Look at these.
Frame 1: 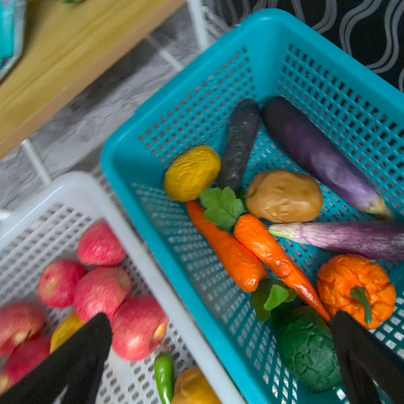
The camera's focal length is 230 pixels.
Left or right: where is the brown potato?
right

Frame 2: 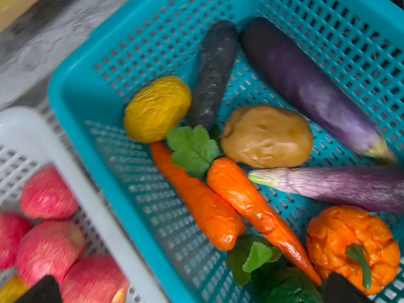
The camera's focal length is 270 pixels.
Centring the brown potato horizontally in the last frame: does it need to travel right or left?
left

